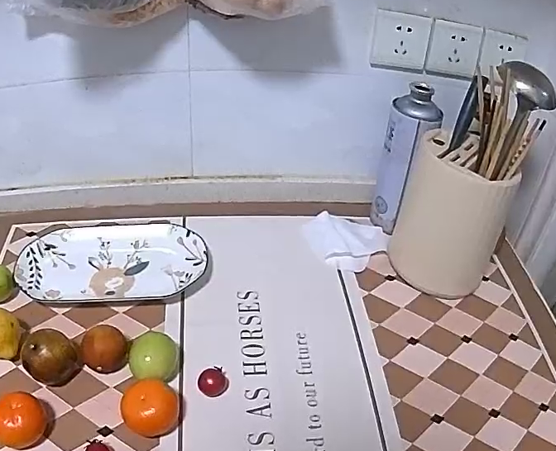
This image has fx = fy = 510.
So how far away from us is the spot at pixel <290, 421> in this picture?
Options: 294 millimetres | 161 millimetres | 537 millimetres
537 millimetres
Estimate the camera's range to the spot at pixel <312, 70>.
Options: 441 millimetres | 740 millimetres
740 millimetres
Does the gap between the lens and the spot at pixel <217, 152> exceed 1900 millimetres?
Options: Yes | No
No
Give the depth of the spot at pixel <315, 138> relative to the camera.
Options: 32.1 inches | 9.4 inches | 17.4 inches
32.1 inches
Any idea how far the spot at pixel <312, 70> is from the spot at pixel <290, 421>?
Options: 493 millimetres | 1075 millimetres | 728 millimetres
493 millimetres
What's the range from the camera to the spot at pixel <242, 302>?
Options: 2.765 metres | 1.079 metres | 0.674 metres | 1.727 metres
0.674 metres
